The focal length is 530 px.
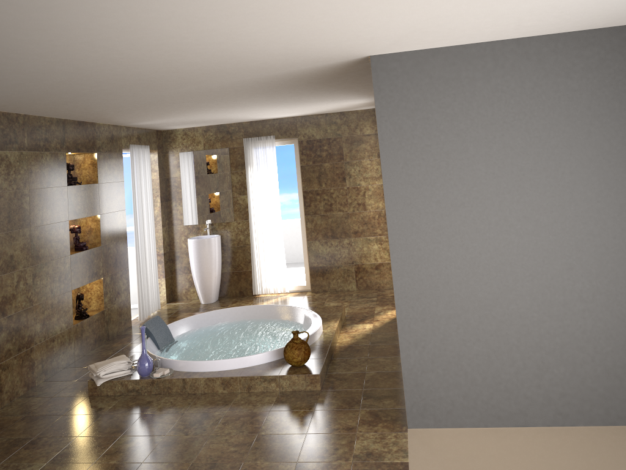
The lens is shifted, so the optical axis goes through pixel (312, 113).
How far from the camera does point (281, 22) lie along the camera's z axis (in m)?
2.67

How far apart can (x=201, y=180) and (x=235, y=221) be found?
785 millimetres

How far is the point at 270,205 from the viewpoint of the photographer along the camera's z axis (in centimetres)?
759

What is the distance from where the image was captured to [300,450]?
332 centimetres

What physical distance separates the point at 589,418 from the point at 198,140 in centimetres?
591

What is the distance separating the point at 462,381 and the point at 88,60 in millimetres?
3103

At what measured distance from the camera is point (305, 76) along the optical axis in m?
4.33

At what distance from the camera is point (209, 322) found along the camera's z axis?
19.7 feet

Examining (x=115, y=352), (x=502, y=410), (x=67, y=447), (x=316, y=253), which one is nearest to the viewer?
(x=502, y=410)

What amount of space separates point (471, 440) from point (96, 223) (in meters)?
4.56

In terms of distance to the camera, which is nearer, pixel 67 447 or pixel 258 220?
pixel 67 447

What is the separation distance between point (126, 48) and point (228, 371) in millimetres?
2954

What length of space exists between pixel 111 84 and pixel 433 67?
92.8 inches

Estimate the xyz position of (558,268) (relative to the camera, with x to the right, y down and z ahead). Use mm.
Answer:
(1584, 1003, 3410)

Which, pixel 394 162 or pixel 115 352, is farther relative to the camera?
pixel 115 352

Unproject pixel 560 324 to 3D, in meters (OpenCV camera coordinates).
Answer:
(1.59, 1.35, 3.38)

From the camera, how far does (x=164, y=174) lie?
791cm

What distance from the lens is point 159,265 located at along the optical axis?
24.9 feet

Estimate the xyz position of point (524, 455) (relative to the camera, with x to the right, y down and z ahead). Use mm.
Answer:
(1221, 1977, 3055)

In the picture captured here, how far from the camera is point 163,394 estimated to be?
172 inches

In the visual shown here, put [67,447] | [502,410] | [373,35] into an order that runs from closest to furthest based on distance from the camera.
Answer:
[373,35], [502,410], [67,447]

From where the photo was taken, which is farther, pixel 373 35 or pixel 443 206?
pixel 443 206

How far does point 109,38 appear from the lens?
8.80 feet
